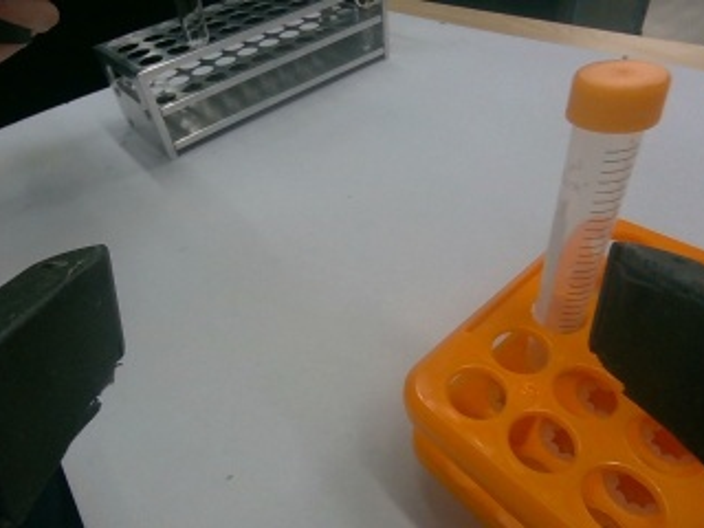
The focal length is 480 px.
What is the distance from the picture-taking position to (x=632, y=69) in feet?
0.391

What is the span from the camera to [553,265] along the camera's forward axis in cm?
15.4

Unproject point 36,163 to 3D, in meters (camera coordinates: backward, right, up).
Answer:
(-0.405, -0.281, 0.089)

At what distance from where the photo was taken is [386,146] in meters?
0.359

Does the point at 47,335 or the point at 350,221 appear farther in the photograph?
the point at 350,221

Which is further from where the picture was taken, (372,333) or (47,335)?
(372,333)

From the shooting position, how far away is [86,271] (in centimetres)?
7.4

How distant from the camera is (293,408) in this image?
208mm

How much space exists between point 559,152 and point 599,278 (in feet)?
0.649

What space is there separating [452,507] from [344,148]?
261 millimetres

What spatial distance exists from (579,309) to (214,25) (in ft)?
1.218

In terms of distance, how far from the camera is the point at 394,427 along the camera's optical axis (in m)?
0.197

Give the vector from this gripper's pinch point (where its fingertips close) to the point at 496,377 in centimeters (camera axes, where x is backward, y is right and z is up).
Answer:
(-4.1, 4.4, -2.9)

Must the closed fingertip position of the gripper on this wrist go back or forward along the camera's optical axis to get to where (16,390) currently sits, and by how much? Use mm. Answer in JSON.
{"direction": "back", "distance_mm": 55}

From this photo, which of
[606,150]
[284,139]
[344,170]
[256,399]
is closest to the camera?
[606,150]

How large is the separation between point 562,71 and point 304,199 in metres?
0.258

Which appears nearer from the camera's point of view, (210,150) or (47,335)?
(47,335)

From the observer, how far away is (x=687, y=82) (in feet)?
1.233

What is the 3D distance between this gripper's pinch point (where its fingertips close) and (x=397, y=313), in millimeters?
131

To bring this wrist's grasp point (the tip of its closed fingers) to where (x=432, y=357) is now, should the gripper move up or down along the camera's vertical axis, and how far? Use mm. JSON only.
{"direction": "down", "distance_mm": 25}

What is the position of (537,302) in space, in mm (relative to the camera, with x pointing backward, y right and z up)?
(-168, 63, -13)

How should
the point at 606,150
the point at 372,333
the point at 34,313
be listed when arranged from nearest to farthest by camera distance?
the point at 34,313, the point at 606,150, the point at 372,333

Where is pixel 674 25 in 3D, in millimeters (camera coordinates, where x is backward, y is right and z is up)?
(-2148, 1387, 1032)

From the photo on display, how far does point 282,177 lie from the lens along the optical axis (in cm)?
34.3

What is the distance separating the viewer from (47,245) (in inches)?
12.44

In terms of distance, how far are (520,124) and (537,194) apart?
0.087 metres

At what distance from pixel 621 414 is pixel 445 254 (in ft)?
0.453
